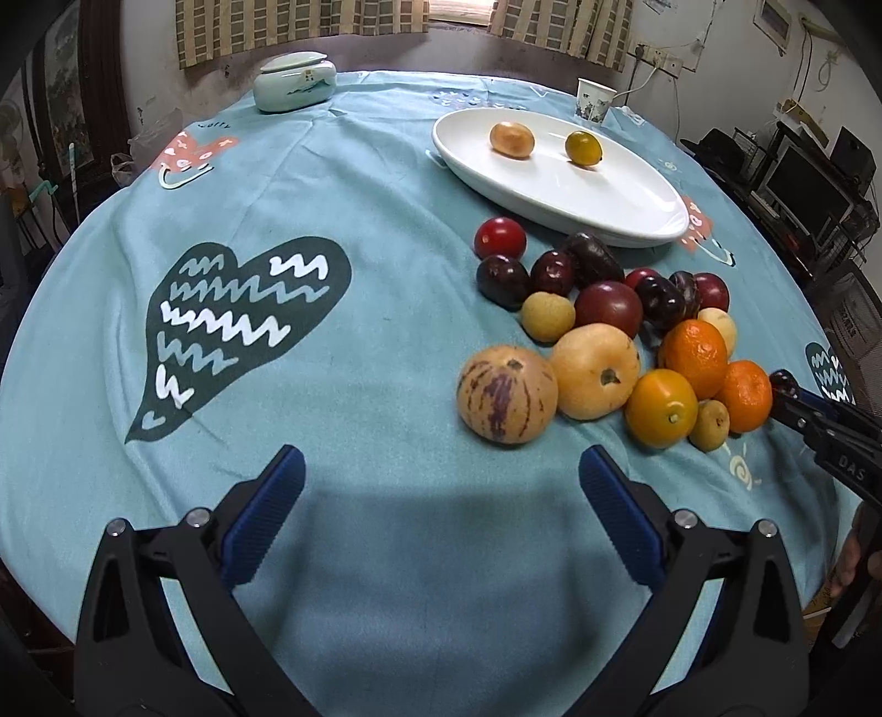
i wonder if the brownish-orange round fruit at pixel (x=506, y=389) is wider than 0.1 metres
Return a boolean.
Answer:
false
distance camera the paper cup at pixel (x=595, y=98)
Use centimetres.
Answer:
41.5 centimetres
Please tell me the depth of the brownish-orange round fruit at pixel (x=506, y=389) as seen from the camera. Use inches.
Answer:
4.7 inches
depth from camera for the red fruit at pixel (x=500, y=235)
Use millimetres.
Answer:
187 millimetres
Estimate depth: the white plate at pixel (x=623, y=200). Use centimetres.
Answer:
27.9 centimetres
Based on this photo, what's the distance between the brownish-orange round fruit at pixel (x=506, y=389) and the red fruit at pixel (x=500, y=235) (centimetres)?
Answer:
10.6 centimetres
